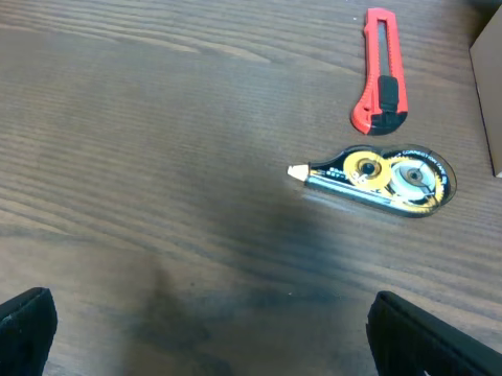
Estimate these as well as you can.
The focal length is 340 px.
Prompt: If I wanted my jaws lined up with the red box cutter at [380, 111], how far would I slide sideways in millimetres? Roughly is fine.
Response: 124 mm to the right

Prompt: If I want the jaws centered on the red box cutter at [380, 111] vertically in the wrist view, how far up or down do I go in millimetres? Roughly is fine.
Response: 14 mm up

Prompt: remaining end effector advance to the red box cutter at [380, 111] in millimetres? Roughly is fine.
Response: 177 mm

